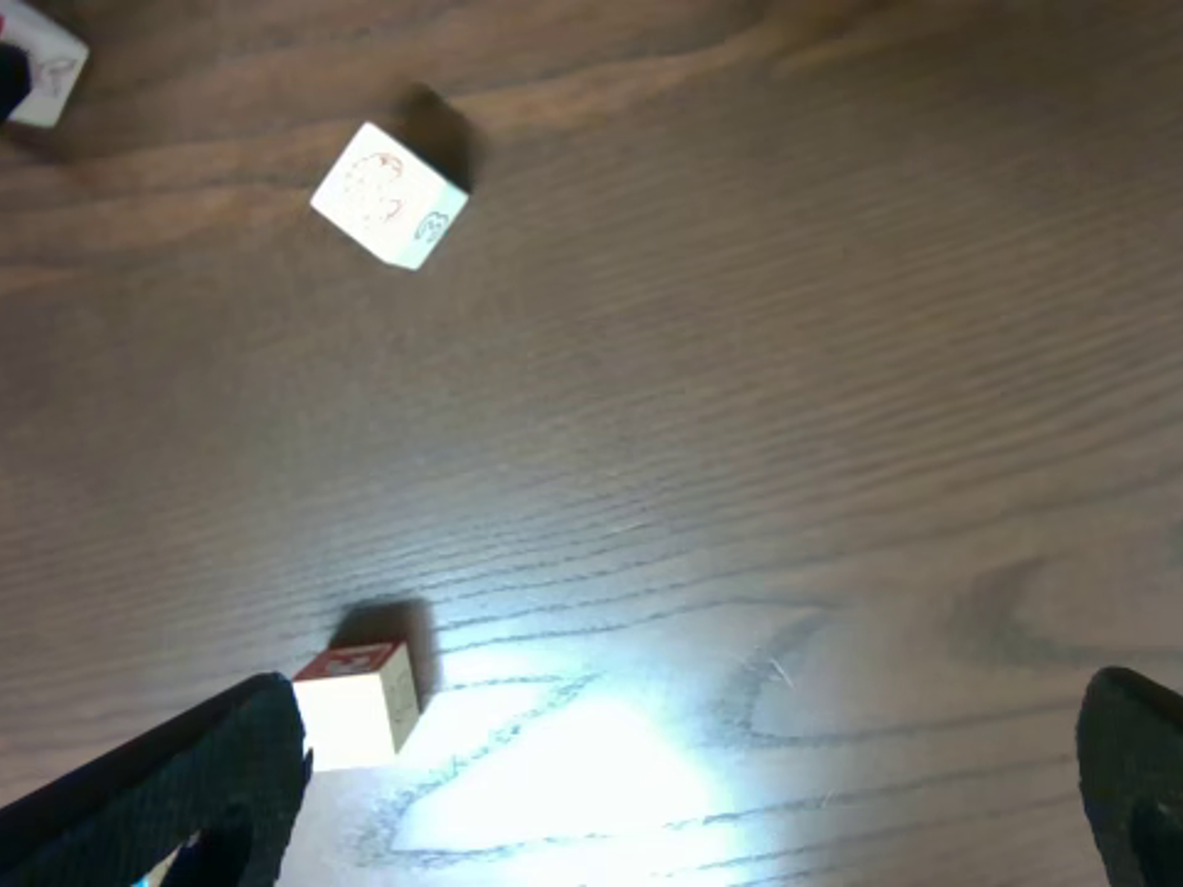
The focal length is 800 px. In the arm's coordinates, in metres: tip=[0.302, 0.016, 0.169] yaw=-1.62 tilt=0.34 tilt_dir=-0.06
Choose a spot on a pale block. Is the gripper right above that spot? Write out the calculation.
Pale block: at (385, 198)
Spot straight below the gripper: (678, 495)
Offset right in the picture ≈ -0.087 m
Offset up in the picture ≈ 0.094 m
Picture right, in the arm's axes = (cos(yaw), sin(yaw)) = (cos(-1.62), sin(-1.62)) = (-0.049, -0.999)
Picture up, in the arm's axes = (-sin(yaw), cos(yaw)) = (0.999, -0.049)
Move = offset right * picture right + offset up * picture up = -0.087 * (-0.049, -0.999) + 0.094 * (0.999, -0.049) = (0.098, 0.082) m
Goal = tip + move = (0.302, 0.016) + (0.098, 0.082) = (0.400, 0.098) m
Length of the move = sqrt(0.098^2 + 0.082^2) = 0.128 m
Lined up (within 0.02 m)? 0.128 >= 0.02, so no
